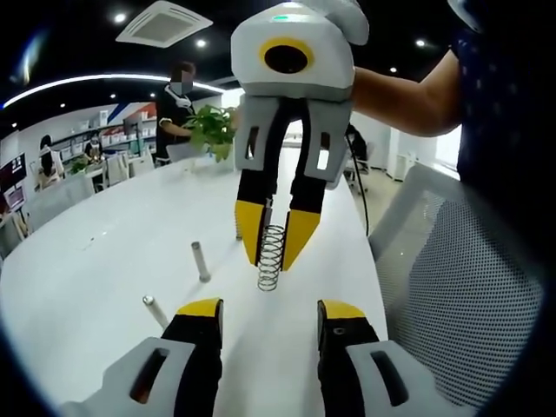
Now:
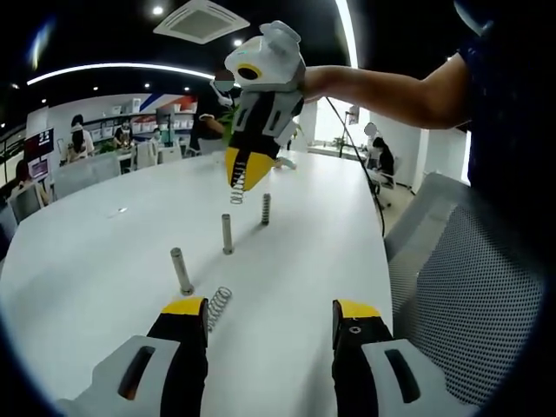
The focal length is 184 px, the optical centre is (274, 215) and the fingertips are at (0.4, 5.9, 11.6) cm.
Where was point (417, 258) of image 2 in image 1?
[405, 256]
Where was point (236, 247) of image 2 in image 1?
[214, 271]
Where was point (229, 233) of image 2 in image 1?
[202, 261]
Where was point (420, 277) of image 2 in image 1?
[409, 277]
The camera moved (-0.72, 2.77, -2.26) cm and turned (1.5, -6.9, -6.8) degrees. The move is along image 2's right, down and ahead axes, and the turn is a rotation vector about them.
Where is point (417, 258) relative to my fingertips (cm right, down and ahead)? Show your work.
In image 1: (405, 256)
Lens distortion: too large to triangulate
Depth ≈ 22.5 cm
Right of the camera ≈ 23.2 cm
Down from the camera ≈ 7.0 cm
Offset = (right, down, depth) − fingertips = (23.2, 7.0, 22.5) − (0.4, 5.9, 11.6) = (22.8, 1.1, 10.9) cm
Would closing now pinch that exact spot? no
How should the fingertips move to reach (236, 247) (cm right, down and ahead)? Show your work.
In image 1: (214, 271)
Lens distortion: too large to triangulate
Depth ≈ 27.1 cm
Right of the camera = (x − centre x) × depth ÷ focal length = (236 − 274) × 27.1 ÷ 184 = -5.6 cm
Down from the camera = (y − centre y) × depth ÷ focal length = (247 − 215) × 27.1 ÷ 184 = 4.7 cm
Offset = (right, down, depth) − fingertips = (-5.6, 4.7, 27.1) − (0.4, 5.9, 11.6) = (-6.0, -1.2, 15.5) cm
Would closing now pinch that exact spot? no
